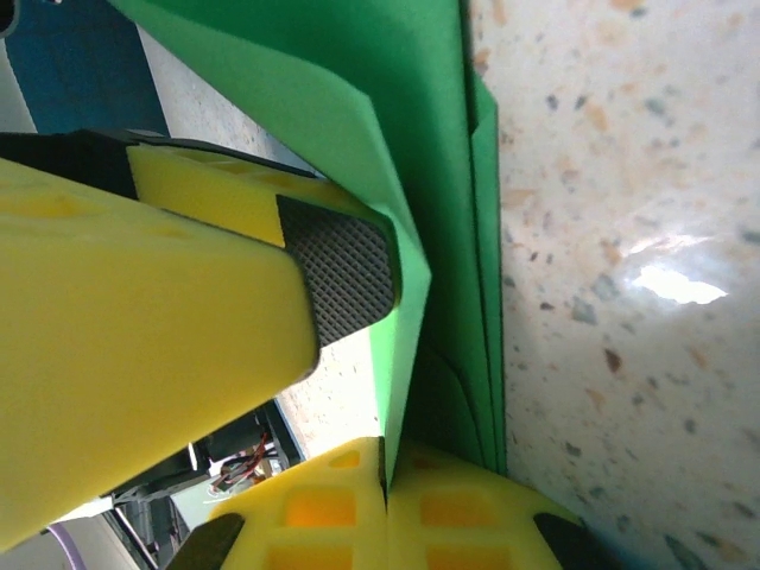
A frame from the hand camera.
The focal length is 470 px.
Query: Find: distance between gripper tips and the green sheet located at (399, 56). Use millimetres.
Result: The gap is 73mm.
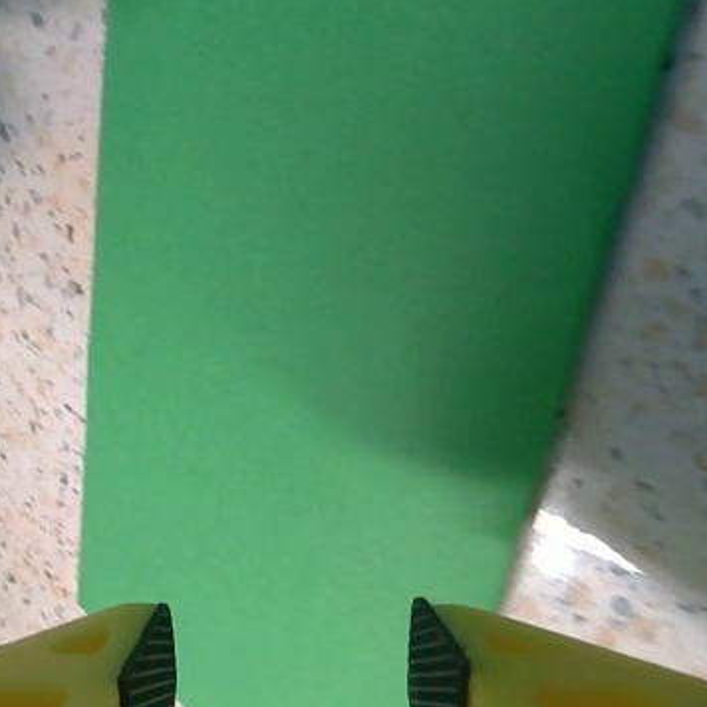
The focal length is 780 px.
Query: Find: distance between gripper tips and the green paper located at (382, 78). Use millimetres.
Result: The gap is 76mm.
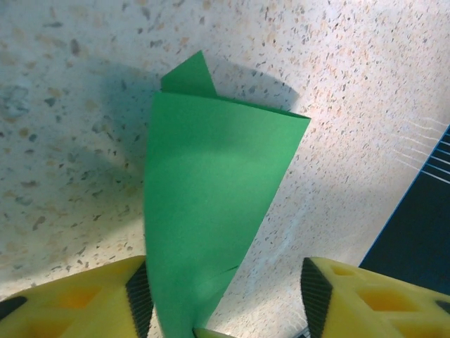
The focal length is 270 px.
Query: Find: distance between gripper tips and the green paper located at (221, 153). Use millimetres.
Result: The gap is 45mm.
